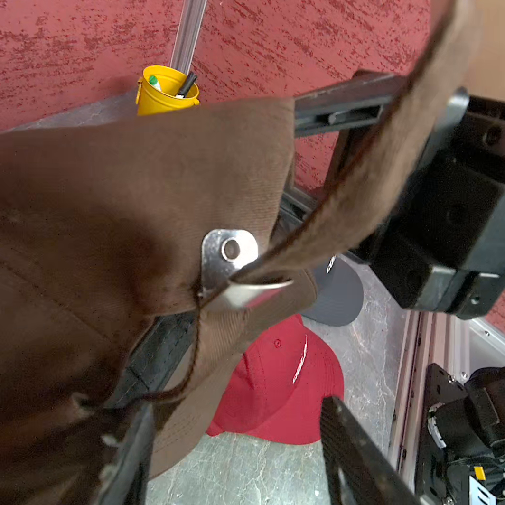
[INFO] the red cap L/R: Right
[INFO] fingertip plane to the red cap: 0.173 m
